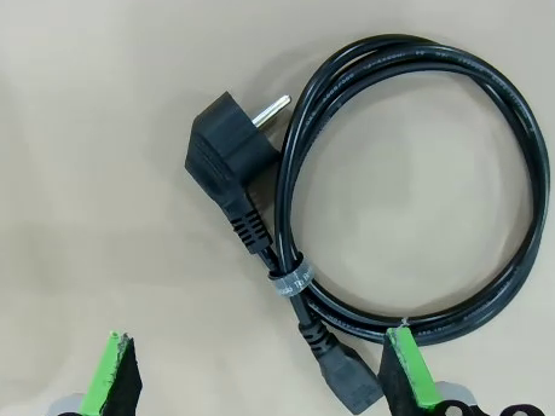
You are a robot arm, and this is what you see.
How far away does pixel x=28, y=272 sit from the point where this was shot?

0.210 m.

From the camera, how far is pixel x=381, y=249?

0.215 m.

Need depth of pixel x=249, y=126 from the camera.

0.176 m.

Find the distance between pixel x=451, y=93 and the camera.

0.204 m.

Camera-to-pixel x=75, y=232 range?

0.208 m.

depth from camera for pixel x=12, y=238

0.207 m.

From where this photo was taken, how far away is pixel x=272, y=202?

0.207 m.

